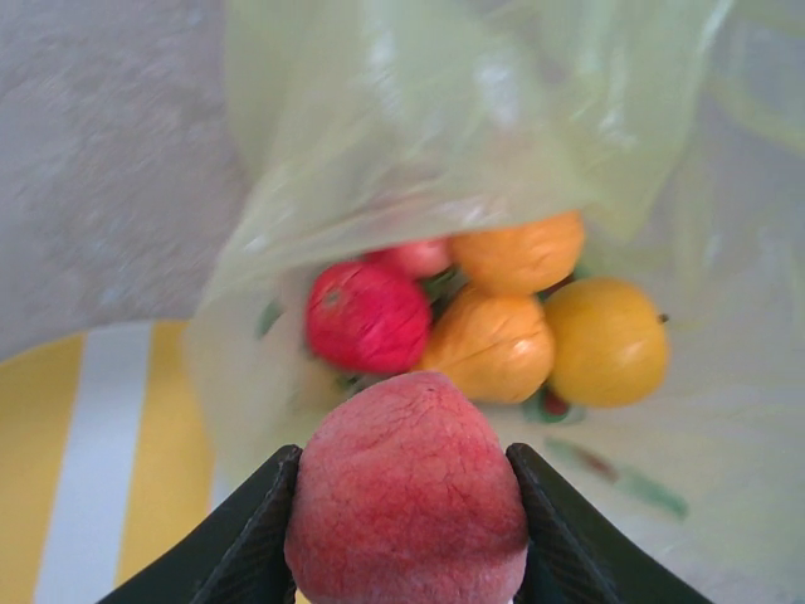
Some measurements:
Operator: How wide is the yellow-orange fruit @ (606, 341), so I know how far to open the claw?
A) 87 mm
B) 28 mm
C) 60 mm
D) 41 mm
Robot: C
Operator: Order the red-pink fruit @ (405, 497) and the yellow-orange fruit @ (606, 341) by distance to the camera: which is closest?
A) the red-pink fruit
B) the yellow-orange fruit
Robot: A
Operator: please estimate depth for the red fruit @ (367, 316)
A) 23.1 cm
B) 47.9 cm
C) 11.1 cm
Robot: A
